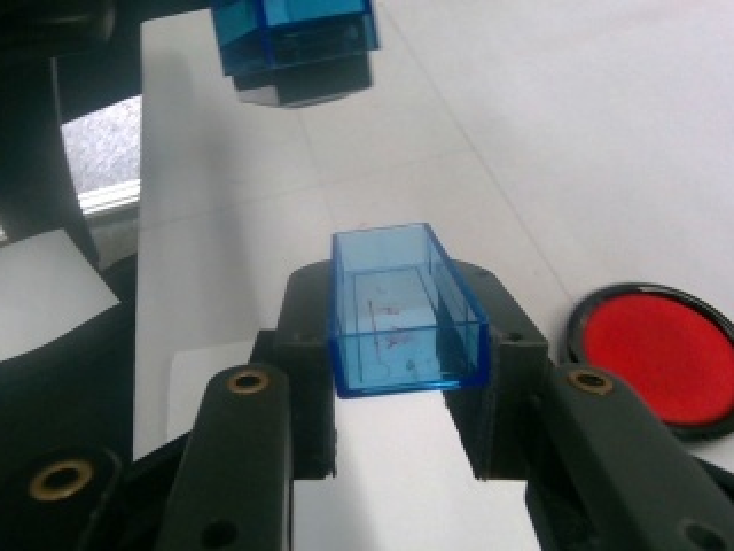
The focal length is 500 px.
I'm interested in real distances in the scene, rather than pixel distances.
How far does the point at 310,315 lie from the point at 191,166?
248mm

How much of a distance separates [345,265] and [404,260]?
0.57 inches

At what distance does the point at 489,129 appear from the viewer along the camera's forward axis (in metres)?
0.30

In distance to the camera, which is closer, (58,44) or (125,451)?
(125,451)

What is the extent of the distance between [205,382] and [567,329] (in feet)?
0.51

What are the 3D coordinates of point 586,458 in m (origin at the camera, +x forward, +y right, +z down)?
(0.059, 0.025, 0.021)

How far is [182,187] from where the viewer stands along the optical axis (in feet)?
0.96

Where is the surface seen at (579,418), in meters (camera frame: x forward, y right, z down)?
(0.064, 0.027, 0.018)

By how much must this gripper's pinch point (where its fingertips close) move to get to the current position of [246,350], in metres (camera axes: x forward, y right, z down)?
(0.110, -0.058, 0.027)

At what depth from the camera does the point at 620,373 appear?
0.19 m

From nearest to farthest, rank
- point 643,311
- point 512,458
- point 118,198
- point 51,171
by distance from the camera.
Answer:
point 512,458 < point 643,311 < point 51,171 < point 118,198

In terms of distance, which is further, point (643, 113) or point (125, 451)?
point (643, 113)

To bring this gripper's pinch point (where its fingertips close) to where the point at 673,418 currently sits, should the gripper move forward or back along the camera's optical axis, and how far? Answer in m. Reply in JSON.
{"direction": "forward", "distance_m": 0.069}

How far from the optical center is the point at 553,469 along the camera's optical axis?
0.228ft

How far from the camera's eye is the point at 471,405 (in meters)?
0.09

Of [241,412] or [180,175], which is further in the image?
[180,175]

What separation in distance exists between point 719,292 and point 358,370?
0.703 feet

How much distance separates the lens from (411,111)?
32.0 cm

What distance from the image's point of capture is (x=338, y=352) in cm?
7.8

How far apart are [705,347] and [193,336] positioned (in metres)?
0.21

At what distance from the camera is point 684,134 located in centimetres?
28.9

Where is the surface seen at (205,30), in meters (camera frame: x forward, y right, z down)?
(0.401, -0.133, -0.201)

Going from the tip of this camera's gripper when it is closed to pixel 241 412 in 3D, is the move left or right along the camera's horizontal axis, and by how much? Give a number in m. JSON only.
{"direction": "left", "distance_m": 0.020}

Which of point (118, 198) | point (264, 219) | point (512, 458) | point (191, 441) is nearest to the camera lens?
point (191, 441)

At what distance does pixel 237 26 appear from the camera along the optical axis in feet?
0.33

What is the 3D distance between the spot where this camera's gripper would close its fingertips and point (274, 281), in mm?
142

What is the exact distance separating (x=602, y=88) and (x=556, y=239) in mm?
135
